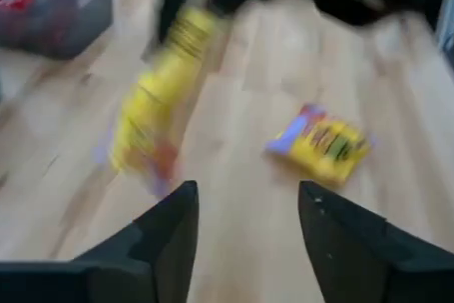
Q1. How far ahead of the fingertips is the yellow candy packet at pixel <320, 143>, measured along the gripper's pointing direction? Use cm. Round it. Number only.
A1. 18

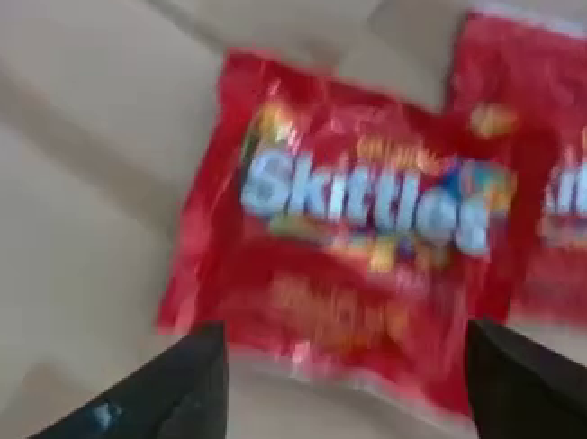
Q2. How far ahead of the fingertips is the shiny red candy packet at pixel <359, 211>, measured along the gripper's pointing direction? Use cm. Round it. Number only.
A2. 4

